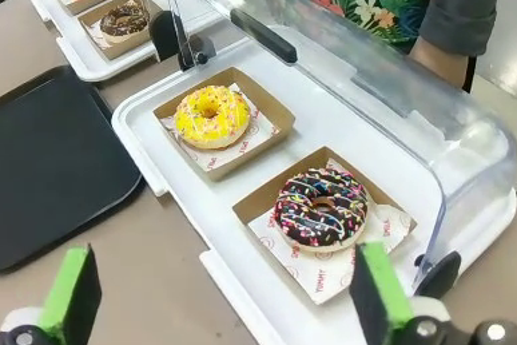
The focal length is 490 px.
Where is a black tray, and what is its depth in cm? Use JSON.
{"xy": [40, 166], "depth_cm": 63.8}
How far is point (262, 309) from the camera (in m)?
0.407
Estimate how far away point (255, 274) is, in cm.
44.0
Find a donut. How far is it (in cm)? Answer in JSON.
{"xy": [322, 203], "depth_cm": 43.6}
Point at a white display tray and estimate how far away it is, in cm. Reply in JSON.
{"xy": [314, 342], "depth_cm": 37.6}
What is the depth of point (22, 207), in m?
0.591
